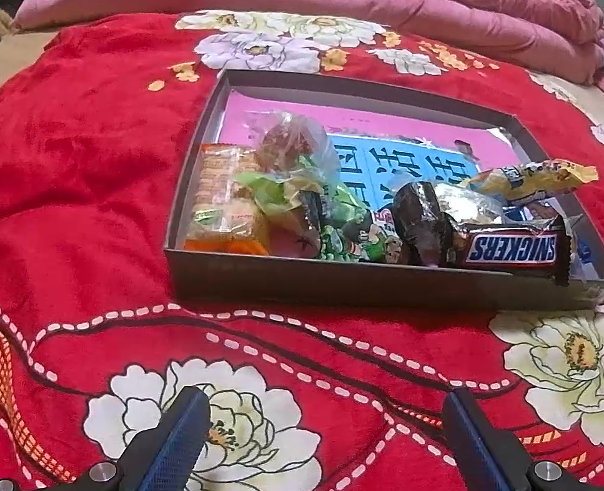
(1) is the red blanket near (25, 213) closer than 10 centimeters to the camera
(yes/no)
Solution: No
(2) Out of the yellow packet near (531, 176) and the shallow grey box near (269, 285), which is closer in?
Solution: The shallow grey box
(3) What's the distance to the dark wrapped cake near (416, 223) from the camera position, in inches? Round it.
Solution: 8 inches
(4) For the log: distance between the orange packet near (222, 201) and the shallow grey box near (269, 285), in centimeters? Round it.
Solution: 6 centimeters
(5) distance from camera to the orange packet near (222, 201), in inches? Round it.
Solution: 8 inches
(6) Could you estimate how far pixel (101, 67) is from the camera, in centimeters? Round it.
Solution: 37 centimeters
